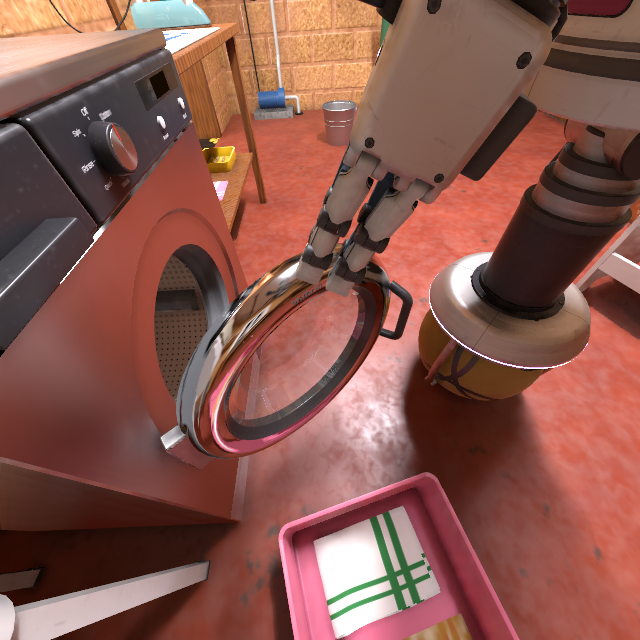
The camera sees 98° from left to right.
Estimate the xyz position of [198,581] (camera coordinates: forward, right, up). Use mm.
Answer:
(615, -271, -582)

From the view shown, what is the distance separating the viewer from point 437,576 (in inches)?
25.14

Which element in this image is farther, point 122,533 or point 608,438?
point 608,438

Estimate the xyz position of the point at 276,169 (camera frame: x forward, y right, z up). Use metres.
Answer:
(2.096, -0.330, 1.142)

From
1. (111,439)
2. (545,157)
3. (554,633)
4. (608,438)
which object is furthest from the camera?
(545,157)

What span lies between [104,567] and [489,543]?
94.4cm

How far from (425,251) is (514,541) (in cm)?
114.5

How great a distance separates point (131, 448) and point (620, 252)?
1558 mm

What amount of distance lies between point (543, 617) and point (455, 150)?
95.5 centimetres

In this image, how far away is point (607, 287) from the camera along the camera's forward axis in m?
1.188

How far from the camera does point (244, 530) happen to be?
0.711m

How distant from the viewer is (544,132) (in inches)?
91.74

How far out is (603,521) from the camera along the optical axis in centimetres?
69.1

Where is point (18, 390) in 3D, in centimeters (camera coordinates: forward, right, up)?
(21.1, -23.1, -5.4)

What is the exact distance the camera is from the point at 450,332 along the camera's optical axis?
2.166 ft

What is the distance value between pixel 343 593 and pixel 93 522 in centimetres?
56.4

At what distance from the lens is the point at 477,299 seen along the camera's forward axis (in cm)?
64.9

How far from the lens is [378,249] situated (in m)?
0.186

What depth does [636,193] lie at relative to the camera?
1.382ft

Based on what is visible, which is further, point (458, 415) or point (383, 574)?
point (458, 415)

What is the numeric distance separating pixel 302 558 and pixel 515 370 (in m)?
0.693

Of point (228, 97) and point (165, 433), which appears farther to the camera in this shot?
point (228, 97)

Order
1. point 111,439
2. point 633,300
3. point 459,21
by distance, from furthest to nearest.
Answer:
1. point 633,300
2. point 111,439
3. point 459,21
